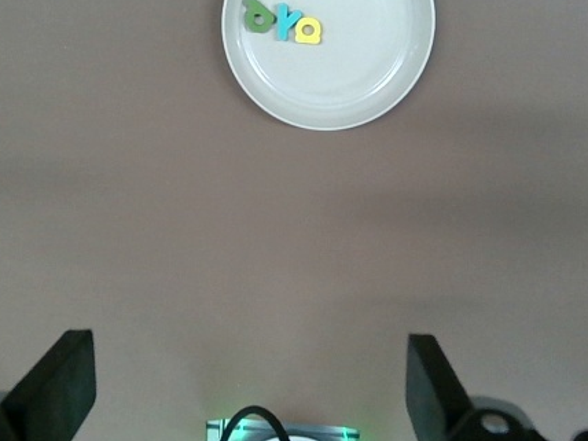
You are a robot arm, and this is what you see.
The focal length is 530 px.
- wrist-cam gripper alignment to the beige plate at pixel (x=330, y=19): right by 5 centimetres, up by 15 centimetres
